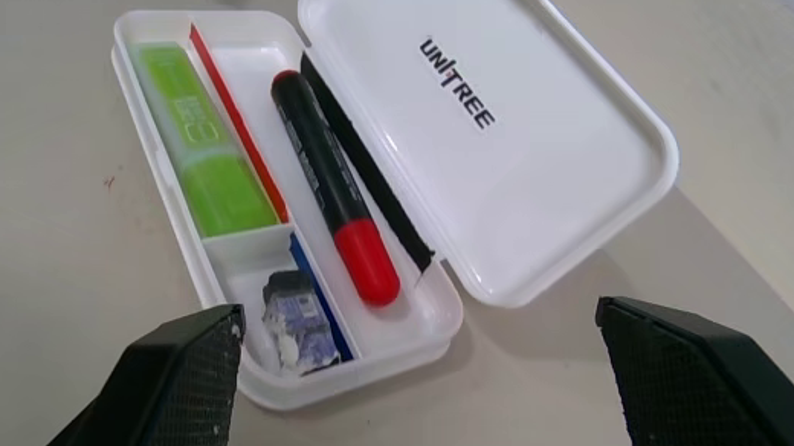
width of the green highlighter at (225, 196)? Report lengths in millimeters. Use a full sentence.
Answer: From the image, the width of the green highlighter at (225, 196) is estimated at 26 mm.
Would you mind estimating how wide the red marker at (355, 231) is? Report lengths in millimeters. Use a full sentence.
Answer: Side to side, the width of the red marker at (355, 231) is about 18 mm.
